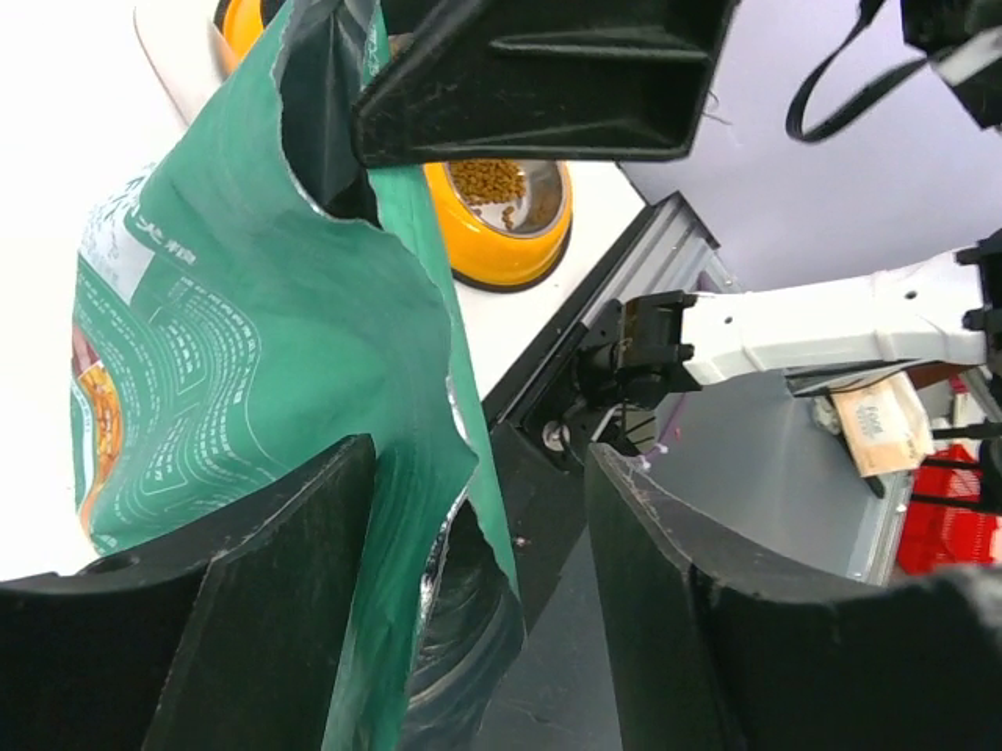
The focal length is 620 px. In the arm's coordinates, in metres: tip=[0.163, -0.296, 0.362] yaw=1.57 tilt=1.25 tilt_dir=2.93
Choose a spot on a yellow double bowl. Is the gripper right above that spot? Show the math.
Yellow double bowl: at (492, 258)
Spot straight below the gripper: (233, 530)
Gap right in the image ≈ 0.186 m
Gap up in the image ≈ 0.253 m
Image right, in the arm's axes = (cos(yaw), sin(yaw)) = (cos(1.57), sin(1.57)) = (0.001, 1.000)
Image up, in the arm's axes = (-sin(yaw), cos(yaw)) = (-1.000, 0.001)
Move = gap right × image right + gap up × image up = 0.186 × (0.001, 1.000) + 0.253 × (-1.000, 0.001) = (-0.253, 0.186) m
Target = tip + move = (0.163, -0.296) + (-0.253, 0.186) = (-0.090, -0.110) m
Distance to move = √((-0.253)² + 0.186²) = 0.314 m
Lined up (within 0.02 m)? 0.314 ≥ 0.02, so no
